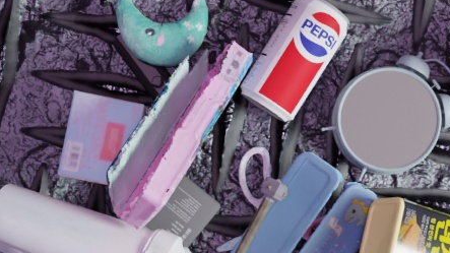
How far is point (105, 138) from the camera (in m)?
0.99
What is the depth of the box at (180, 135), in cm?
98.0
